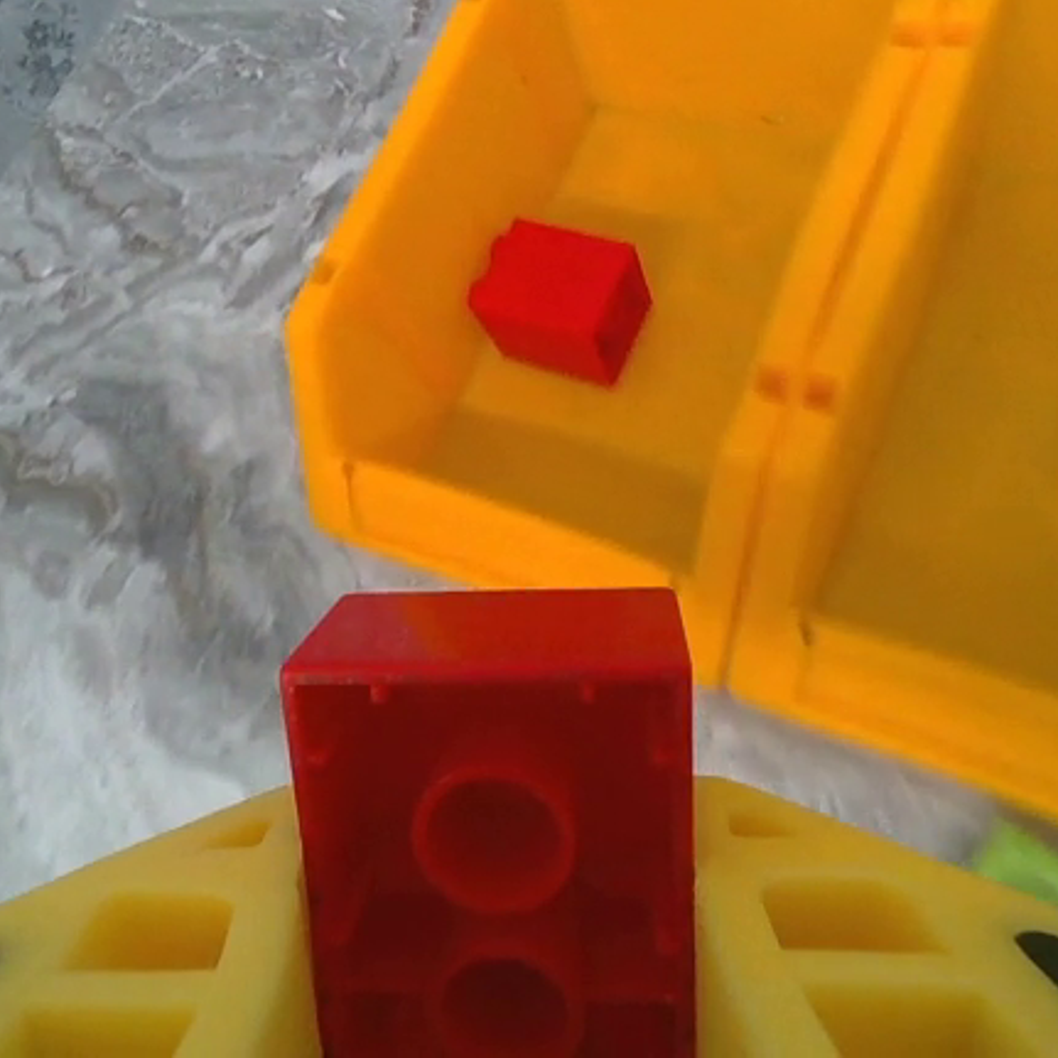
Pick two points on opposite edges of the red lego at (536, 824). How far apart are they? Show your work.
Physical span ≈ 2.9 cm
Edge pixels: (299, 828), (692, 823)
Span in the image = √((692 − 299)² + (828 − 823)²) = 393 px
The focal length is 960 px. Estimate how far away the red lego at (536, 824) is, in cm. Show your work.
Distance = focal length × physical span ÷ span in the image = 960 × 2.9 ÷ 393 = 7.1 cm
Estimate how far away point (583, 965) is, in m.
0.07
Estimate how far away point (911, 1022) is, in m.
0.06
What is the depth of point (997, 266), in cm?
26.0
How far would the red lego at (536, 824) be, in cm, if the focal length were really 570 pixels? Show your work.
Distance = focal length × physical span ÷ span in the image = 570 × 2.9 ÷ 393 = 4.2 cm
